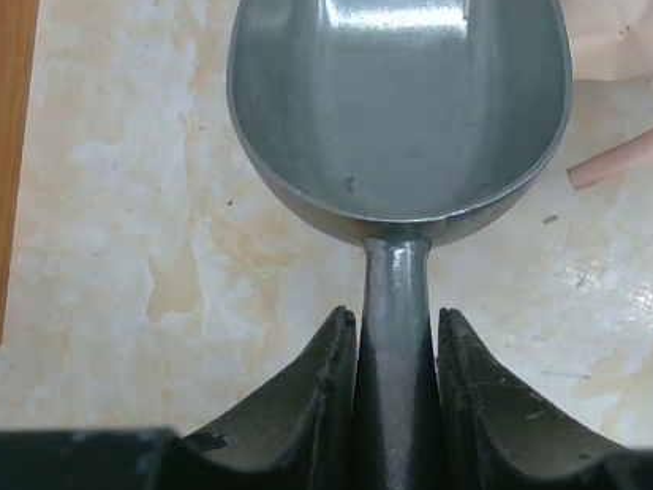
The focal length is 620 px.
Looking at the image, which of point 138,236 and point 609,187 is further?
point 138,236

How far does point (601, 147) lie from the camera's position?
252 millimetres

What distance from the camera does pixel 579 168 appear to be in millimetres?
159

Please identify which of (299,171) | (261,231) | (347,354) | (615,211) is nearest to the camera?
(347,354)

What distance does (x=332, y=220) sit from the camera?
134mm

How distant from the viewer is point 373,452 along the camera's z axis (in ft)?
0.369

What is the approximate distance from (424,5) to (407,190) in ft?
0.186

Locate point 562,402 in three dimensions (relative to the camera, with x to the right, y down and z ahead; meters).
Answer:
(0.103, 0.069, 0.259)

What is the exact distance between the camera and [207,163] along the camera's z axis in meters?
0.301

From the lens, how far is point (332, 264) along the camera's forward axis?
28.5 centimetres

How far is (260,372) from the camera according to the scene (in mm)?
296

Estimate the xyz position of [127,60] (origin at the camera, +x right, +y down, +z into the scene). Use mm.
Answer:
(-96, -89, 310)

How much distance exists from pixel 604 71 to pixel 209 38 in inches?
7.58

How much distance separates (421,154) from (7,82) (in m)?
0.233

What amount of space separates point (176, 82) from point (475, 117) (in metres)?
0.182

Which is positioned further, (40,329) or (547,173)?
(40,329)

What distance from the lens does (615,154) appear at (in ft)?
0.513

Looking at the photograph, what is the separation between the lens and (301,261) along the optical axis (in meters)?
0.289

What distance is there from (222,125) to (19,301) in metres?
0.139

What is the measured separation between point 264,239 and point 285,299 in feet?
0.097

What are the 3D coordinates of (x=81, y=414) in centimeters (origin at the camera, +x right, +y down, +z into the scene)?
(-12.2, 8.5, 32.2)

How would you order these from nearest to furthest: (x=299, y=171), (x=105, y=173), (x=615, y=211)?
(x=299, y=171), (x=615, y=211), (x=105, y=173)
